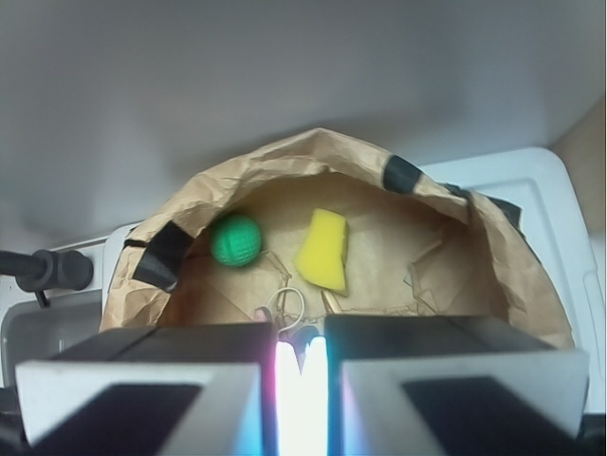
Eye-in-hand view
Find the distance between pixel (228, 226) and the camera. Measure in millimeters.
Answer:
230 millimeters
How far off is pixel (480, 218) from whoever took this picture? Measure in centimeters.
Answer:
14.7 centimeters
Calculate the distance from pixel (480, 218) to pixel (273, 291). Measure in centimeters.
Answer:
16.0 centimeters
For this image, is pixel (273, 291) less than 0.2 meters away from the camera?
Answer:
no
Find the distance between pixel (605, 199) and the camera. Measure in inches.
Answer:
7.7 inches
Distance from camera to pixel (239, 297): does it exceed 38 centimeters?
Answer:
no
